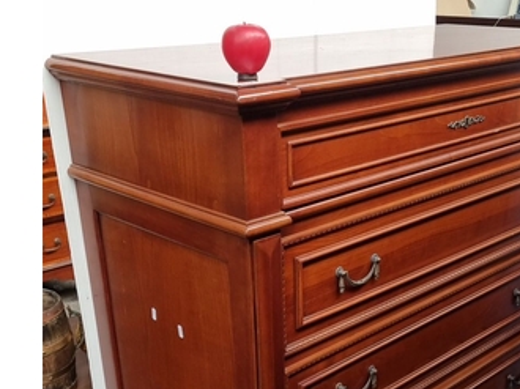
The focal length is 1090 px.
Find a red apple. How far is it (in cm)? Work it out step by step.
Position in the image: (246, 49)
Edge pixels: (241, 24), (251, 79)
Apparent size = sqrt((251 - 241)^2 + (79 - 24)^2) = 56 px
Real size ≈ 9.5 cm
Distance = focal length * real size / apparent size = 1090 * 9.5 / 56 = 184.9 cm
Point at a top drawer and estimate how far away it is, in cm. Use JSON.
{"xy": [423, 128], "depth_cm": 220.5}
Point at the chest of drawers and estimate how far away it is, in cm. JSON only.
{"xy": [326, 290], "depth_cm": 214.8}
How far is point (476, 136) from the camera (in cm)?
234.9
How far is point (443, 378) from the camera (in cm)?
257.2
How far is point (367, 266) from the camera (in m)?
2.218
